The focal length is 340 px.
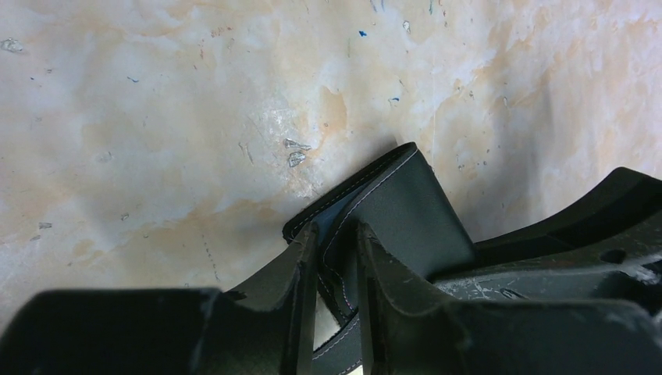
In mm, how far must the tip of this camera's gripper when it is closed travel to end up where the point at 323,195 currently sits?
18

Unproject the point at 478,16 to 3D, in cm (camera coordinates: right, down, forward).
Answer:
(7.8, -9.3, 18.2)

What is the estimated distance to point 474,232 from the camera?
21.2 centimetres

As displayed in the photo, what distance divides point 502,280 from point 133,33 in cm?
17.8

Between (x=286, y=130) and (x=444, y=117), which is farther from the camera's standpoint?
(x=444, y=117)

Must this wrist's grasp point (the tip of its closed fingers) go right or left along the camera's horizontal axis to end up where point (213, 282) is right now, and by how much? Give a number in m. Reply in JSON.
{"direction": "left", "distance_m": 0.051}

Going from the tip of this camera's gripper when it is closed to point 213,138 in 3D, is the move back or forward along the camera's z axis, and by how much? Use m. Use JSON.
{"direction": "back", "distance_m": 0.020}

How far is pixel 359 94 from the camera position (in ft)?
0.51

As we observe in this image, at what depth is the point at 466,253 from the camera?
174mm

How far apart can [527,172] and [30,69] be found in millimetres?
257

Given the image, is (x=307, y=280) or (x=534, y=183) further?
(x=534, y=183)

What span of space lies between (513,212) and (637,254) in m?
0.09

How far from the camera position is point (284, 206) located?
14.8cm

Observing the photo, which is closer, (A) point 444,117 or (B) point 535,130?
(A) point 444,117

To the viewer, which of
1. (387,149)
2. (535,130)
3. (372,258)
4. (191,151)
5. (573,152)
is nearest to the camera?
(372,258)

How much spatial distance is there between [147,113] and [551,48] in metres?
0.24

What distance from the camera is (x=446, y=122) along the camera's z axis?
0.606 ft

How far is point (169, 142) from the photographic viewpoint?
122 mm

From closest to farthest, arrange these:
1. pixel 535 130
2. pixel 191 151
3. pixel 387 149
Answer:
pixel 191 151
pixel 387 149
pixel 535 130

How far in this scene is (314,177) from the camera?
6.01 inches

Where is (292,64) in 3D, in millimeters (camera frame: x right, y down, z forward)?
(-18, -51, 138)

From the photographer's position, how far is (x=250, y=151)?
0.449 ft

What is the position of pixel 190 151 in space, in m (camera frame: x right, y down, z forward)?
(-0.055, -0.013, 0.126)

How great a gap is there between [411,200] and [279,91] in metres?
0.08

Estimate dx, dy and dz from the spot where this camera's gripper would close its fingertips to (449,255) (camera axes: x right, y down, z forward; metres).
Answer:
(0.057, 0.015, 0.022)

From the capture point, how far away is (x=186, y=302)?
0.04m

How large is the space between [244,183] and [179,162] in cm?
2.6
